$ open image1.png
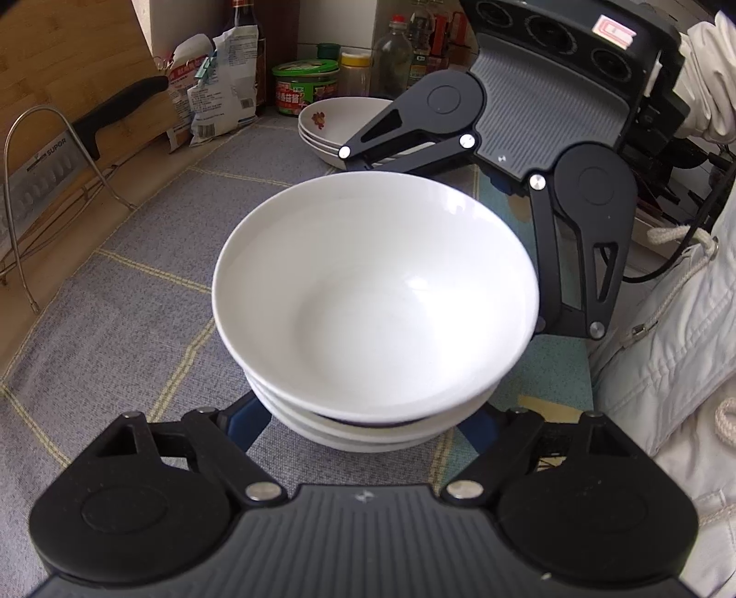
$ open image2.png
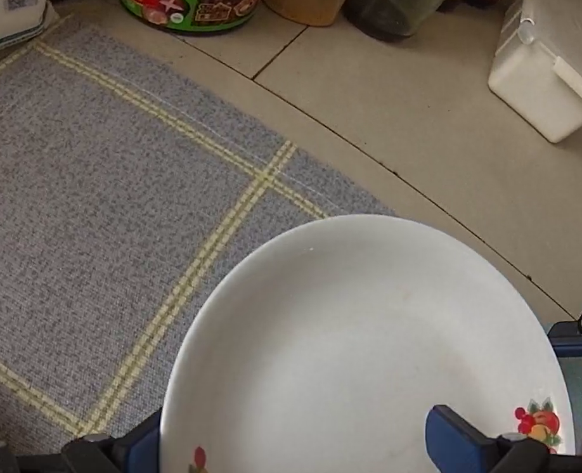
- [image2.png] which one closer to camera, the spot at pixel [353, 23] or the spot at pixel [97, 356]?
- the spot at pixel [97, 356]
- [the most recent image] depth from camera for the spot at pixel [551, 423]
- 6.4 in
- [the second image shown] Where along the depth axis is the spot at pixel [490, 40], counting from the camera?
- 16.5 in
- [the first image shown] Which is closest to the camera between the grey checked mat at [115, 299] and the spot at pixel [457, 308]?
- the spot at pixel [457, 308]
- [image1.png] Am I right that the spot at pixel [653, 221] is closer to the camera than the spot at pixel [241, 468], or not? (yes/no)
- no
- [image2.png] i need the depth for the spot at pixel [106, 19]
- 10.0 in
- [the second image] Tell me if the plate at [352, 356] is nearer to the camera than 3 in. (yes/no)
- no
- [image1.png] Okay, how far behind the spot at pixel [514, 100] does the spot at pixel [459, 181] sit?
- 9.1 in
